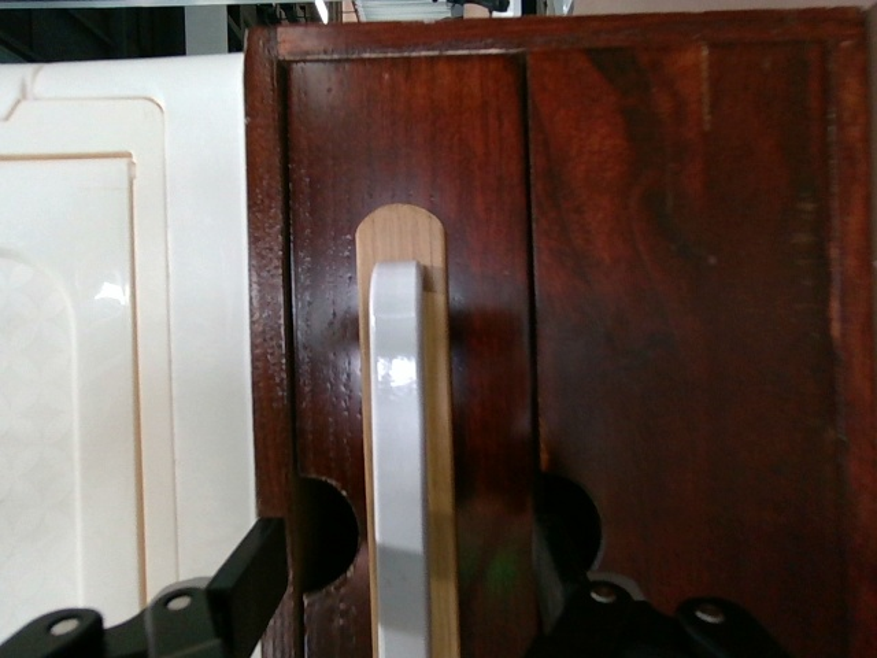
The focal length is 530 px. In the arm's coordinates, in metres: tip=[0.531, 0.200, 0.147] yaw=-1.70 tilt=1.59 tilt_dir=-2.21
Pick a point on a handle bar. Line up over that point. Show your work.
Handle bar: at (400, 466)
Spot straight below the gripper: (403, 506)
Offset right in the picture ~ -0.021 m
Offset up in the picture ~ -0.010 m, ignoring height (the point only appears above the landing spot because of the viewpoint)
Picture right, in the arm's axes = (cos(yaw), sin(yaw)) = (cos(-1.70), sin(-1.70)) = (-0.129, -0.992)
Picture up, in the arm's axes = (-sin(yaw), cos(yaw)) = (0.992, -0.129)
Move = offset right * picture right + offset up * picture up = -0.021 * (-0.129, -0.992) + (-0.010) * (0.992, -0.129) = (-0.007, 0.022) m
New position = tip + move = (0.531, 0.200) + (-0.007, 0.022) = (0.524, 0.222) m
Distance to move = sqrt((-0.007)**2 + 0.022**2) = 0.023 m
Lined up before the move (within 0.02 m)? 0.023 >= 0.02, so no
